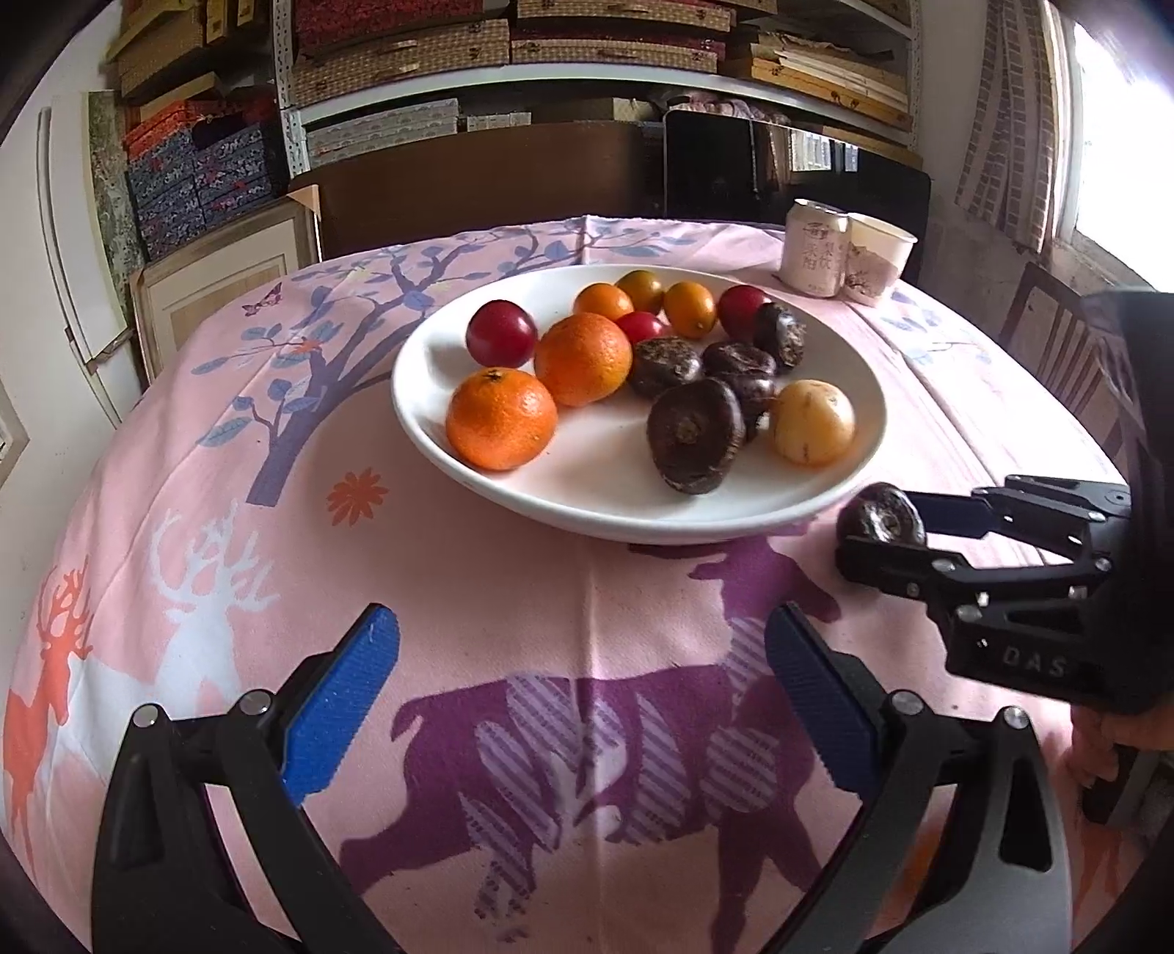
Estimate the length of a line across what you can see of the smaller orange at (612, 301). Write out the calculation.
Real size ≈ 3.4 cm
Endpoints: (578, 295), (633, 306)
Size in the image = √((633 - 578)² + (306 - 295)²) = 56 px
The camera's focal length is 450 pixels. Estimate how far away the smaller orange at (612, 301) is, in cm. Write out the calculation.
Distance from the camera = focal length × real size / size in the image = 450 × 3.4 / 56 = 27.3 cm
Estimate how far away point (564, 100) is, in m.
0.90
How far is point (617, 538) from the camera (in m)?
0.14
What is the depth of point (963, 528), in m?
0.14
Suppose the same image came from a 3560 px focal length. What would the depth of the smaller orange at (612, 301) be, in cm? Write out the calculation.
Distance from the camera = focal length × real size / size in the image = 3560 × 3.4 / 56 = 216.1 cm
